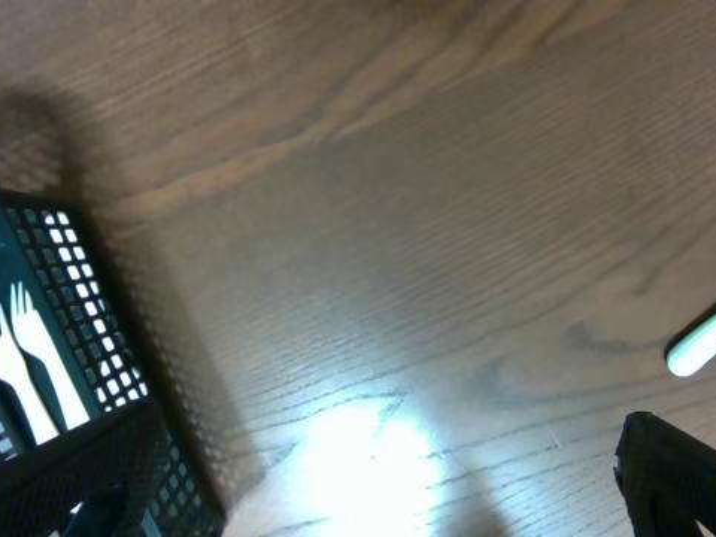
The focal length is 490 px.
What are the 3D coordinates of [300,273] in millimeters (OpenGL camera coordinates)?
(-39, -4, -337)

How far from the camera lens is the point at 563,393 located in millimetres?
331

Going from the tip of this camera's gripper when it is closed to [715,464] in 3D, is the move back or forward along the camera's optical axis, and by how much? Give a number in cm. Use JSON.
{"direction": "back", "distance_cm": 2.6}

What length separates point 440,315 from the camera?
0.33m

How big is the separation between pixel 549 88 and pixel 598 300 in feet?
0.48

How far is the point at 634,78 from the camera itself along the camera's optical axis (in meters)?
0.30

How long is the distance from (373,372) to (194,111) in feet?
0.71

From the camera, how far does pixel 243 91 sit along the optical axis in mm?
325

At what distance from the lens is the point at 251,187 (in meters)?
0.33

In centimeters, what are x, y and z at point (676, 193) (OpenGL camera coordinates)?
(21.3, 5.0, -30.9)

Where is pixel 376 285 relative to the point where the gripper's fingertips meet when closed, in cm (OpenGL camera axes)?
(0.7, 2.3, -23.8)

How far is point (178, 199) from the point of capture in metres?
0.34

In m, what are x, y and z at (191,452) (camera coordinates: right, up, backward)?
(-0.119, -0.133, -0.356)

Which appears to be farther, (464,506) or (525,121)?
(464,506)

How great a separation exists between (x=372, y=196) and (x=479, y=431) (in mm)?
182

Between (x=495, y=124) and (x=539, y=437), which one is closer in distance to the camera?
(x=495, y=124)

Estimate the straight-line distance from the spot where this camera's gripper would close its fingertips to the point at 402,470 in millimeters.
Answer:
277

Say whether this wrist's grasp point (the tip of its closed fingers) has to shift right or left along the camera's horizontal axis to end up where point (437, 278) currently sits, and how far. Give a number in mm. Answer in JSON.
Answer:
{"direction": "right", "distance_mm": 49}

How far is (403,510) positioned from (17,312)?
304 mm

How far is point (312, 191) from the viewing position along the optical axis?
32.9cm

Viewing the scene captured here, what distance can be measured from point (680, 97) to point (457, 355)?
0.743 ft

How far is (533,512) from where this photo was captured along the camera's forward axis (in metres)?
0.34

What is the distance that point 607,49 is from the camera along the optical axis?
0.994 ft

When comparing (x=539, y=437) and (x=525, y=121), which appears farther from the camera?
(x=539, y=437)

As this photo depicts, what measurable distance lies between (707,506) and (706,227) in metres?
0.31
